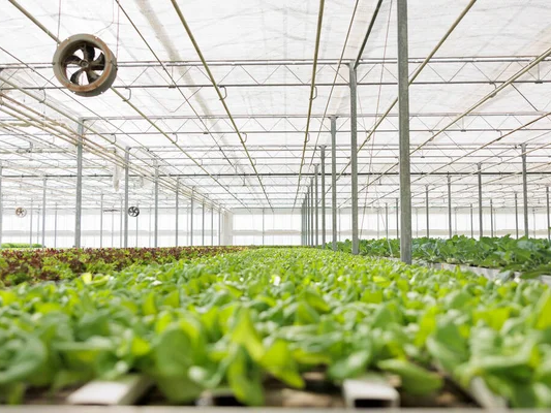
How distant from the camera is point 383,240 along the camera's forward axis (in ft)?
51.4

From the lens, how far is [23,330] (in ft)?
3.76

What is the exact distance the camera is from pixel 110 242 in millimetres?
44199

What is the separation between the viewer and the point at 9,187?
1122 inches

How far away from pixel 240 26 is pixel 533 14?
5.45 metres

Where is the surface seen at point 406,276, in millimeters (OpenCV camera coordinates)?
(851, 453, 2910)

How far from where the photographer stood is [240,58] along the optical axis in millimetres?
10311

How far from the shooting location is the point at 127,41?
928 centimetres

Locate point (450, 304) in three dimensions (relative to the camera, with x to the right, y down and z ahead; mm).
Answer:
(584, 327, 1502)

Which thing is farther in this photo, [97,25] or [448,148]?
[448,148]

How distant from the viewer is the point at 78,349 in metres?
1.04

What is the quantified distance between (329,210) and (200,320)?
39813 millimetres

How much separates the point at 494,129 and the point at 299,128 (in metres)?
6.51

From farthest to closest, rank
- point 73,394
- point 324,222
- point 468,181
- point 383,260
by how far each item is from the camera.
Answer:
1. point 468,181
2. point 324,222
3. point 383,260
4. point 73,394

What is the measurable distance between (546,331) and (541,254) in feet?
10.0

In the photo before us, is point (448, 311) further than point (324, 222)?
No

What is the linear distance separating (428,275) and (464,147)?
17.6 metres

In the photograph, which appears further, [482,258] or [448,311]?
[482,258]

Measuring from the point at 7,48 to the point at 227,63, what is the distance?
188 inches

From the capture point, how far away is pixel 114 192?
3301cm

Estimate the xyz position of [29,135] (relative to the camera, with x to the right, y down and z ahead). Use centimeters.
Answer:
(-830, -239, 1497)

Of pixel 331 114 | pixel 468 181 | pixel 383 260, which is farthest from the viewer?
pixel 468 181

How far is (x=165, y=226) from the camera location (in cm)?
4324
